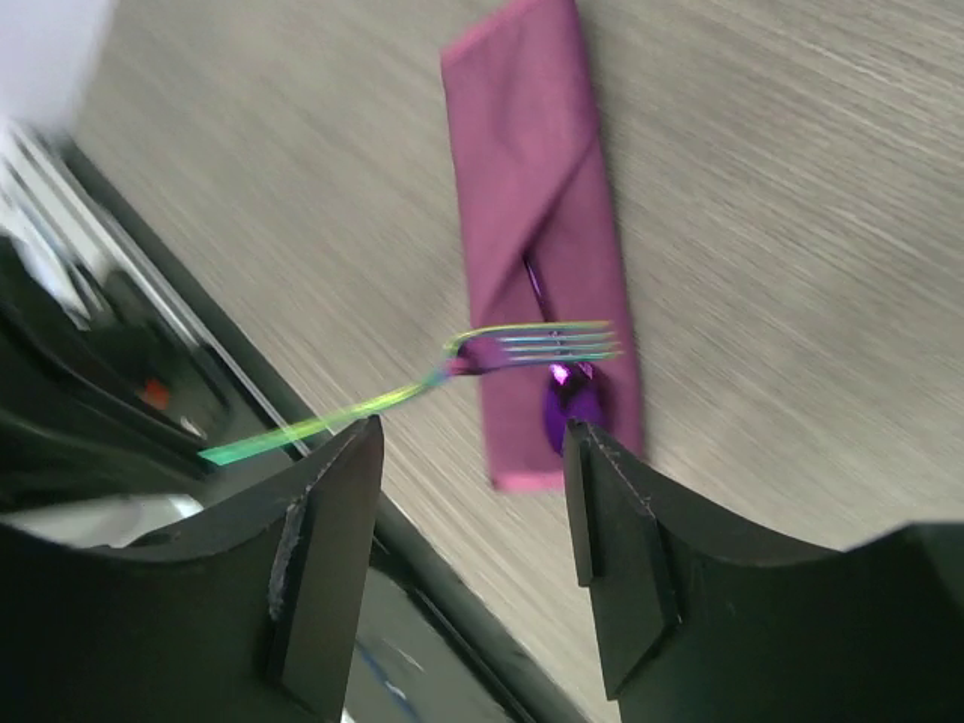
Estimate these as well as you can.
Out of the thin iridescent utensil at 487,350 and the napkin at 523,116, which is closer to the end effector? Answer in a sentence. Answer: When the thin iridescent utensil at 487,350 and the napkin are compared by distance to the fingertips, the closer is the thin iridescent utensil.
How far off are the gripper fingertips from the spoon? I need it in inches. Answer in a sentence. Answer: The spoon is located 6.1 inches from the end effector's fingertips.
